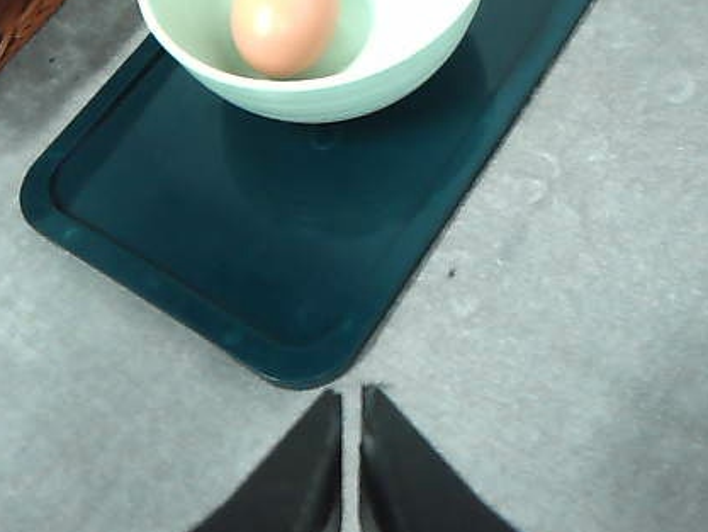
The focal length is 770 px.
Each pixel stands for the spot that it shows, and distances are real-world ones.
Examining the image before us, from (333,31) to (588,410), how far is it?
0.557ft

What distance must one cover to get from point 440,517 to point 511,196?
219mm

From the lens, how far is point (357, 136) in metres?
0.308

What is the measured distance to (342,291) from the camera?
0.281 metres

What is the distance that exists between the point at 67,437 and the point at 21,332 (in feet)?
0.158

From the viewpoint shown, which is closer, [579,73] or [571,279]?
[571,279]

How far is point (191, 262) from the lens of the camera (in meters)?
0.295

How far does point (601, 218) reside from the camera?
0.928 feet

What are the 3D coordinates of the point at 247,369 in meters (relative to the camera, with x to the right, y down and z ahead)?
(-0.039, 0.037, 0.279)

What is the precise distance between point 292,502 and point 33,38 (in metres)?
0.336

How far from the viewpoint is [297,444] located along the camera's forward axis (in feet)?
0.340

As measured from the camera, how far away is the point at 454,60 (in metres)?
0.317

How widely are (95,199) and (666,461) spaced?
23.2 centimetres

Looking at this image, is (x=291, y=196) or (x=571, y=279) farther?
(x=291, y=196)

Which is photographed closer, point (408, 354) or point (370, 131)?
point (408, 354)

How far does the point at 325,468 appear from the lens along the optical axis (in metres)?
0.097

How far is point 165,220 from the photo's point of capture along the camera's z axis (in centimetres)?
30.5

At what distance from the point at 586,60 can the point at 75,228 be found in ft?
0.711

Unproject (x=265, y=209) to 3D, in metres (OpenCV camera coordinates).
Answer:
(-0.035, -0.022, 0.300)

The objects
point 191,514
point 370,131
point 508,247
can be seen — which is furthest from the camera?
point 370,131

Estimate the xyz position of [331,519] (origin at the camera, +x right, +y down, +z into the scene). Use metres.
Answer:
(-0.003, 0.032, 0.099)

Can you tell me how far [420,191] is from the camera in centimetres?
29.4

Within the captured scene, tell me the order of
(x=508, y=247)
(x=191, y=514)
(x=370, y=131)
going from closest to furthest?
(x=191, y=514), (x=508, y=247), (x=370, y=131)
